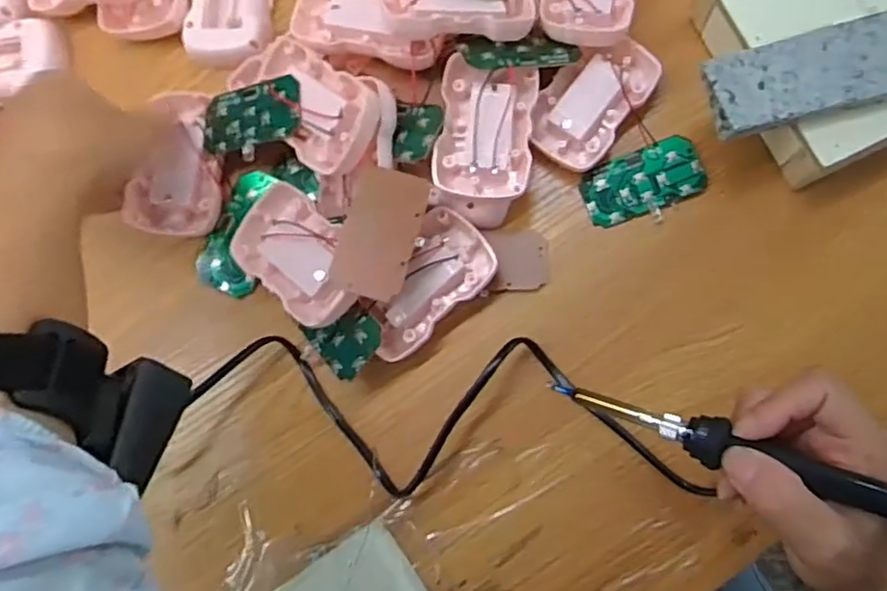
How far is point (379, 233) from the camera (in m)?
0.35
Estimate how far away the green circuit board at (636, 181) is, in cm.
39.6
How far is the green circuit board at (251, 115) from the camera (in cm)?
38.0
